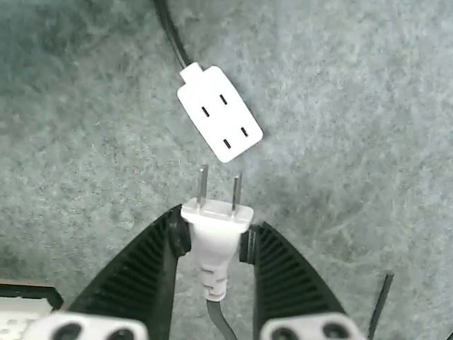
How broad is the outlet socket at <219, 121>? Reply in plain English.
Something like 0.030 metres.
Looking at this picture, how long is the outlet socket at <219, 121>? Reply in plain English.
That's around 0.055 metres.
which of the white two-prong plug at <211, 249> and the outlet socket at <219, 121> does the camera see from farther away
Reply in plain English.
That would be the outlet socket.
